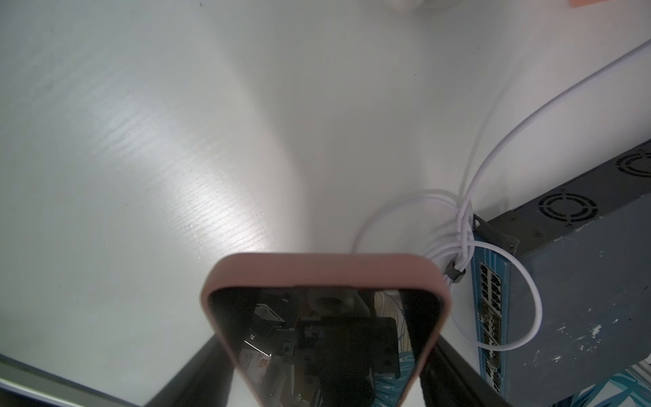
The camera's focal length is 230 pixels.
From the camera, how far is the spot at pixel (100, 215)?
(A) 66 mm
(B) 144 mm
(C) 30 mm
B
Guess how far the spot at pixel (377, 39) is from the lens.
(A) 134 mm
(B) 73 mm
A
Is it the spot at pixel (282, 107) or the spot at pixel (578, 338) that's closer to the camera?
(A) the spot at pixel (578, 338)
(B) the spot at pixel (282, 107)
B
